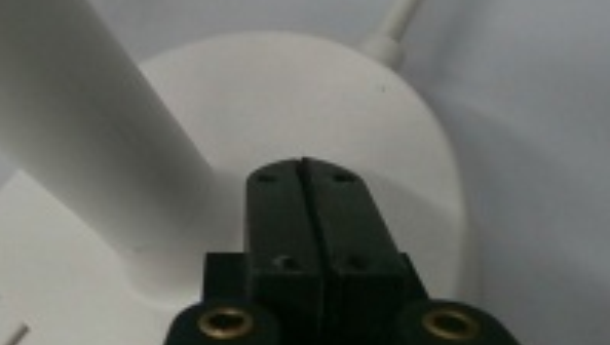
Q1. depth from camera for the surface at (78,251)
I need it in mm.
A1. 130 mm

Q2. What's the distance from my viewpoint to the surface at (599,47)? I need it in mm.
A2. 158 mm

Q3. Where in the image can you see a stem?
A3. (44,90)

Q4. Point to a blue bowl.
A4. I don't see the blue bowl anywhere in the frame.

